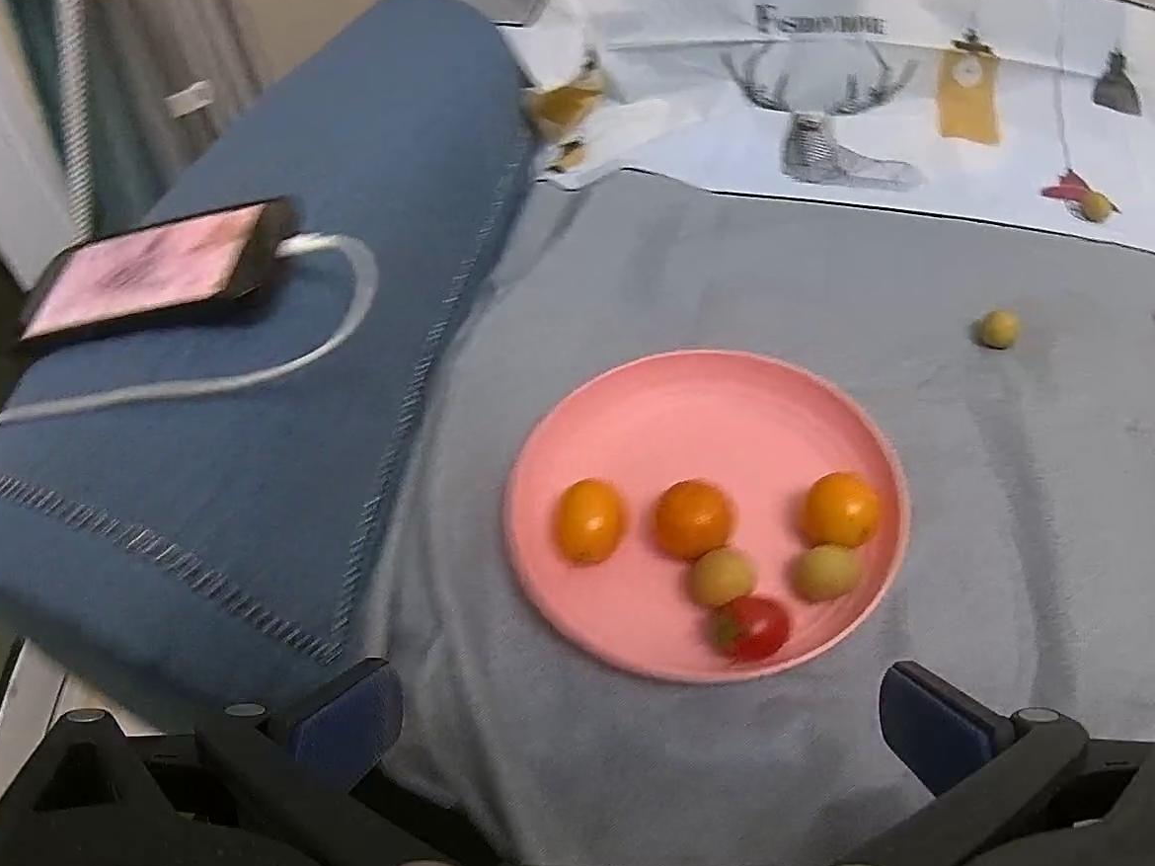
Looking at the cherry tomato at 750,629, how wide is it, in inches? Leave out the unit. 1.4
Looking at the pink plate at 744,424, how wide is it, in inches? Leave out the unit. 7.9
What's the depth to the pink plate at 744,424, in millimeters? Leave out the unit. 409
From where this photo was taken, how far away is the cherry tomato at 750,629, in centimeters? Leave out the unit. 32.0
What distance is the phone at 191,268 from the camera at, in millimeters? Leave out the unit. 279
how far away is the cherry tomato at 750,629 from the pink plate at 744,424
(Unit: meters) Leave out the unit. 0.133
